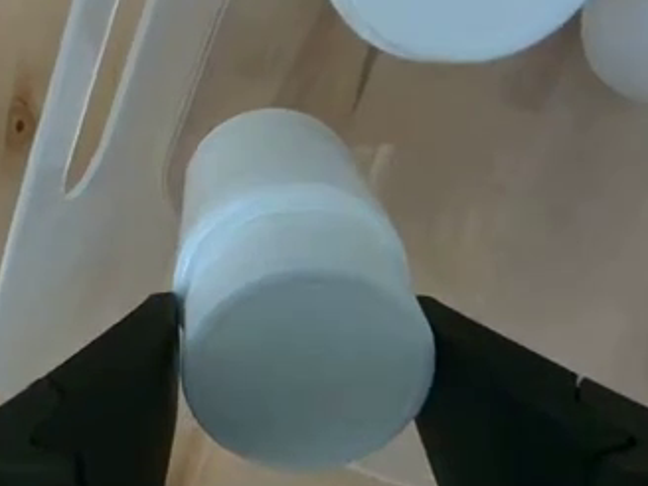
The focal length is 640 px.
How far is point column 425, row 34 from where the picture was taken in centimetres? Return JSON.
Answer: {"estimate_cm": 8.5}
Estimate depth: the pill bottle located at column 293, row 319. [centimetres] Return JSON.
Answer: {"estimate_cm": 8.9}
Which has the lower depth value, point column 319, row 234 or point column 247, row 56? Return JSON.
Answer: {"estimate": "point column 319, row 234"}
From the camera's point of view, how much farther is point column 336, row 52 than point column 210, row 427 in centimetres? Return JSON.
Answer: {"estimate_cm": 6.7}
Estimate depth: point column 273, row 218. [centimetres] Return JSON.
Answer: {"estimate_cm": 10.0}
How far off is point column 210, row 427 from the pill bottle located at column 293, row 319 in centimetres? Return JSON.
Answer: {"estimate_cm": 2.1}
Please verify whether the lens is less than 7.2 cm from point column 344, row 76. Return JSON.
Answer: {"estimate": false}
